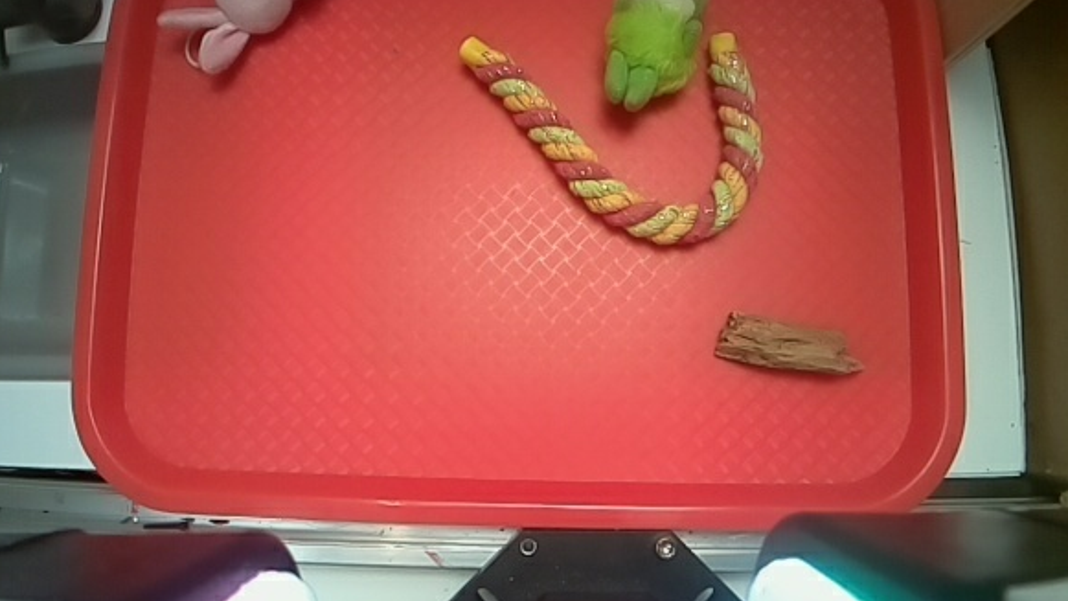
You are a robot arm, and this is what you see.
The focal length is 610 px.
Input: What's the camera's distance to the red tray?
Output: 28.8 centimeters.
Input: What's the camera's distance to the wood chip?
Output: 27.3 centimeters.
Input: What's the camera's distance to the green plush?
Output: 26.9 centimeters.
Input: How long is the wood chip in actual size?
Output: 6.8 centimeters.
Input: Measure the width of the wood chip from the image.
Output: 2.1 centimeters.
